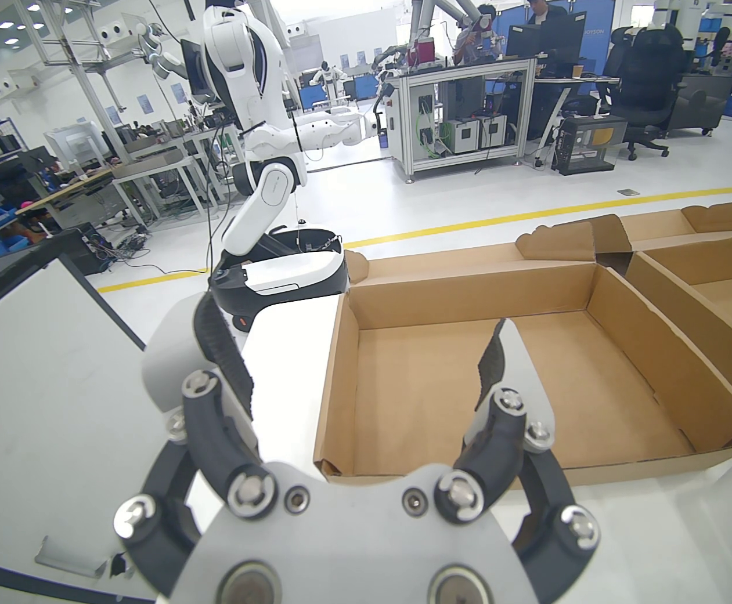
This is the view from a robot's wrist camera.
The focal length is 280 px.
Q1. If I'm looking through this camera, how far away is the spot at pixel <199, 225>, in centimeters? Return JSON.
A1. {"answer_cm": 297.1}

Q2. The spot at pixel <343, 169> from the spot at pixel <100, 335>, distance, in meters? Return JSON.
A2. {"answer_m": 3.666}

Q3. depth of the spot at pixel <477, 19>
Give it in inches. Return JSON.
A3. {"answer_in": 93.9}

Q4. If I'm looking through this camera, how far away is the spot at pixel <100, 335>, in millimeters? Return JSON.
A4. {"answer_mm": 420}

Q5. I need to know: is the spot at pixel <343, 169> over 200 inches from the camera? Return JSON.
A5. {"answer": false}

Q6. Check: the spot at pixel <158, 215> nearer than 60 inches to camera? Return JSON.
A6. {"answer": false}

